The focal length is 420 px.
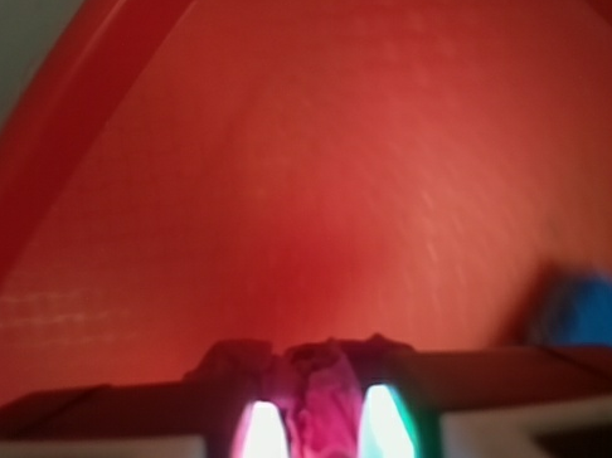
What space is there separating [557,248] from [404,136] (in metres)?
0.06

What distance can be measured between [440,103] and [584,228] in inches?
2.40

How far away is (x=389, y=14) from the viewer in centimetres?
12.2

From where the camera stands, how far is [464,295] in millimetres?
130

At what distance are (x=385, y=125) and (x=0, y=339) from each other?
0.493 feet

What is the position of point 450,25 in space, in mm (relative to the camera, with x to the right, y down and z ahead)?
(43, -61, 121)

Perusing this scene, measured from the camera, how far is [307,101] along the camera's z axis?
0.13 metres

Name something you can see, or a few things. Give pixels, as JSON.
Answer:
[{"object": "crimson wad", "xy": [321, 437]}]

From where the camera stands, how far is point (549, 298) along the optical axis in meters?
0.13

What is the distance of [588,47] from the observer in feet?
0.39

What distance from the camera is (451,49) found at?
0.12 meters

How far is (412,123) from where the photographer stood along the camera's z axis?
0.12 meters

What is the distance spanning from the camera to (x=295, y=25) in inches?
4.87

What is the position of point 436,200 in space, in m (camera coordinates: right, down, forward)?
(0.040, -0.009, 0.128)

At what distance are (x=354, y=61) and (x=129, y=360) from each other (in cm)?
12.1
